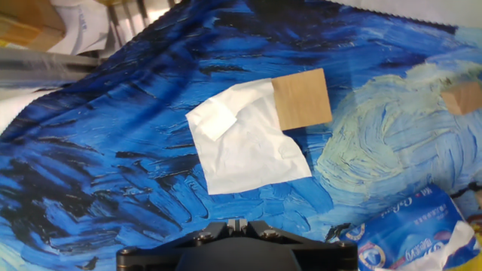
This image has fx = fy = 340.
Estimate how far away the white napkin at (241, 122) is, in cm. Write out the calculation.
Physical size ~ 13.6 cm
Opposite edges: (231, 86), (260, 186)
Size in the image = sqrt((260 - 231)**2 + (186 - 86)**2) = 104 px
Distance from the camera = focal length * physical size / size in the image = 340 * 13.6 / 104 = 44.5 cm
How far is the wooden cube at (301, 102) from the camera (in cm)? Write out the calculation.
Physical size ~ 6.0 cm
Opposite edges: (296, 73), (306, 126)
Size in the image = sqrt((306 - 296)**2 + (126 - 73)**2) = 54 px
Distance from the camera = focal length * physical size / size in the image = 340 * 6.0 / 54 = 37.8 cm
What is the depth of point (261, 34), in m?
0.425
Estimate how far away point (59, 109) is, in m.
0.424
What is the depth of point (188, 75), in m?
0.438
